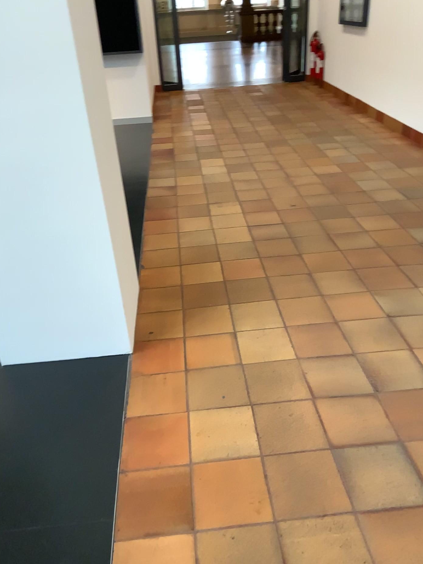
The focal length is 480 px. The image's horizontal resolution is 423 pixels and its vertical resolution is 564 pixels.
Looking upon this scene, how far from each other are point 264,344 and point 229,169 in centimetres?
269

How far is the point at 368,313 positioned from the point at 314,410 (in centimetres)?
76

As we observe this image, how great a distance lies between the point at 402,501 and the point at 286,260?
167cm

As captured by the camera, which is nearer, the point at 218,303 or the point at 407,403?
the point at 407,403

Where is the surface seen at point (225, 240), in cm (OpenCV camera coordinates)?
(9, -28, 328)

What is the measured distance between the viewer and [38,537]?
1.50 metres

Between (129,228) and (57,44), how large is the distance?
1935 mm

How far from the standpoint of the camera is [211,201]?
391 centimetres

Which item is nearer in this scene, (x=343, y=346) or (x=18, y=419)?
(x=18, y=419)

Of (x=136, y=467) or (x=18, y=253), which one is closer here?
(x=136, y=467)

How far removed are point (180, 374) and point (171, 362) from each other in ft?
0.31

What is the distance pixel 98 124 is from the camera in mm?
2248

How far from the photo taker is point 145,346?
7.58 ft

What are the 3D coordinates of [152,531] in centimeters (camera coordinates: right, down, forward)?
(-18, 77, 150)

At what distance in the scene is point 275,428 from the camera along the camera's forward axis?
1821 mm

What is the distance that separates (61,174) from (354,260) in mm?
1851

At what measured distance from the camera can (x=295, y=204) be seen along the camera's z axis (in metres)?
3.79

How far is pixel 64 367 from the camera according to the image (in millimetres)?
2199

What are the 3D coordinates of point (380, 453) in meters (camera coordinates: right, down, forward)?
(0.59, 0.60, 1.69)

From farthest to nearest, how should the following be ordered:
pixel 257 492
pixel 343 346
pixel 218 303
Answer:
pixel 218 303 → pixel 343 346 → pixel 257 492

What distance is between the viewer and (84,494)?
64.1 inches

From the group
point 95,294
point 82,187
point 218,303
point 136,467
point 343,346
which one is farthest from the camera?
point 218,303

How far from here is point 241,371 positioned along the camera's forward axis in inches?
83.3
